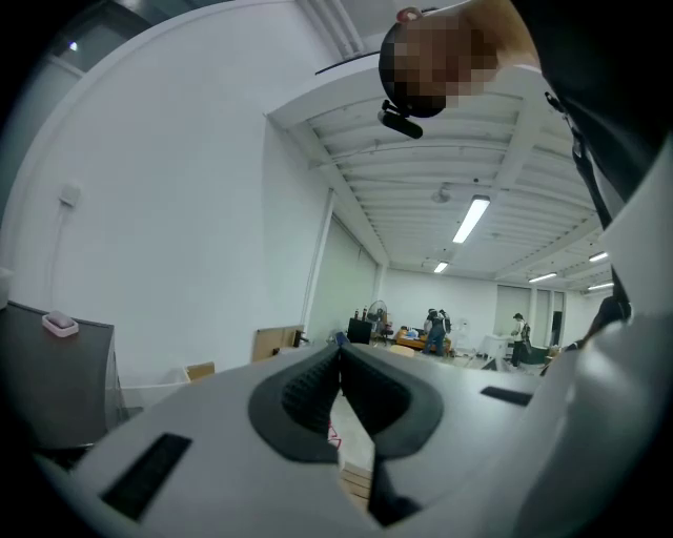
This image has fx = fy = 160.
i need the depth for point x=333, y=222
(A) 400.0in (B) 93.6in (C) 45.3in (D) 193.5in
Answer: (B) 93.6in
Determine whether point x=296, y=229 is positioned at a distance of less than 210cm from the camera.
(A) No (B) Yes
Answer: (B) Yes
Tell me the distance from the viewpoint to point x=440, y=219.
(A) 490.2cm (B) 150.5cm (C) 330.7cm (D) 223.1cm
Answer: (D) 223.1cm
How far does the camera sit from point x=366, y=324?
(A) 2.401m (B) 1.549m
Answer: (A) 2.401m
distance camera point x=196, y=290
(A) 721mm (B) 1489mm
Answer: (A) 721mm
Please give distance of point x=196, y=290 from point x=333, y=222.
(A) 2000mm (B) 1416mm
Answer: (A) 2000mm
